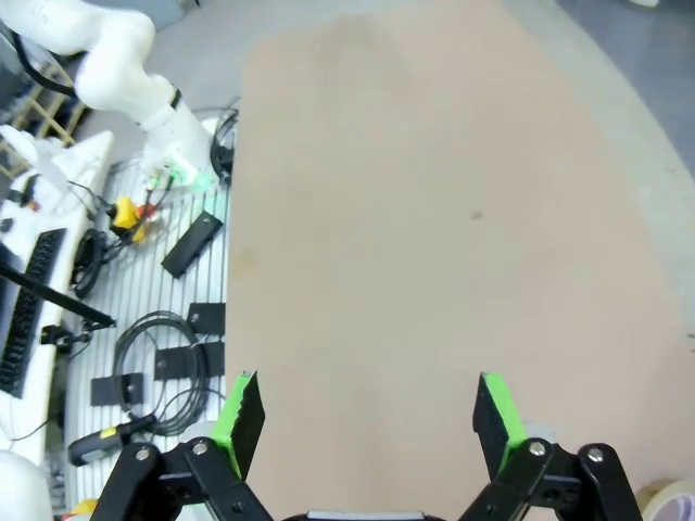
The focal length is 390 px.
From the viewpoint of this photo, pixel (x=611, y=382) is 37.1 cm away.
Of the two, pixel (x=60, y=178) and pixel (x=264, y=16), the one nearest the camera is pixel (x=60, y=178).
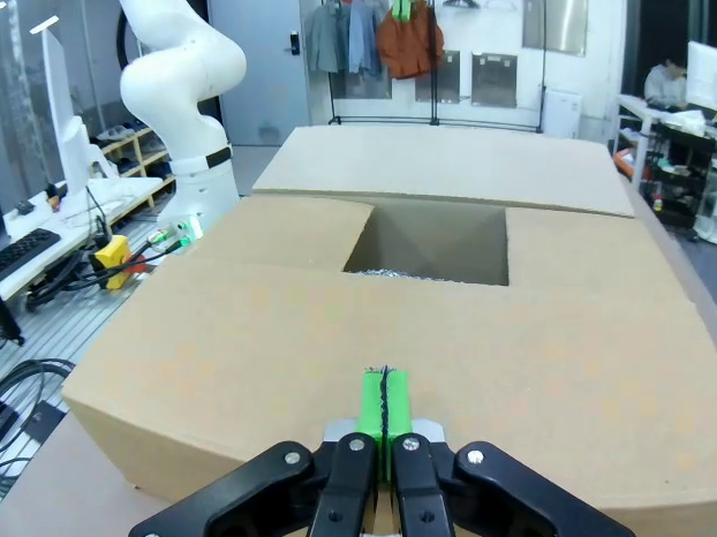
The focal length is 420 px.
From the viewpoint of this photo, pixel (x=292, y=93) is 365.7 cm away.
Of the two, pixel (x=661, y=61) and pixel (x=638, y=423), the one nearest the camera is pixel (x=638, y=423).
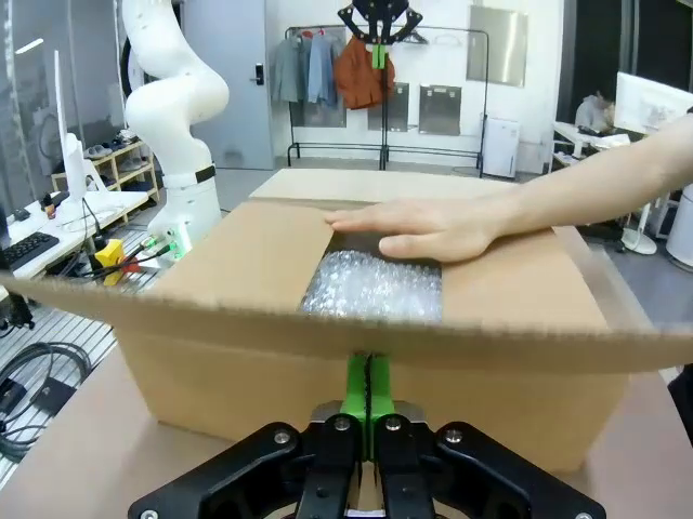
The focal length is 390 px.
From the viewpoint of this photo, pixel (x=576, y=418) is 20.7 cm away.
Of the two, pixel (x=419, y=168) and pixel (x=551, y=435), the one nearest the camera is pixel (x=551, y=435).
